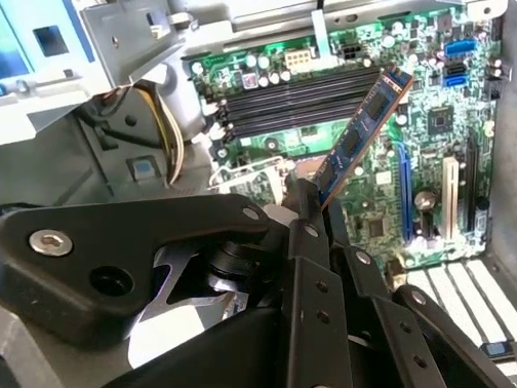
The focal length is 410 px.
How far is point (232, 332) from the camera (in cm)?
7.6
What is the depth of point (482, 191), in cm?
38.2
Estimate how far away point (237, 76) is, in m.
0.32
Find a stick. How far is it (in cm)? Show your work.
Position in the image: (365, 128)
Edge pixels: (319, 192), (402, 71)
Apparent size = sqrt((402 - 319)^2 + (192 - 71)^2) = 147 px
Actual size ≈ 5.0 cm
Depth = focal length * actual size / apparent size = 410 * 5.0 / 147 = 13.9 cm
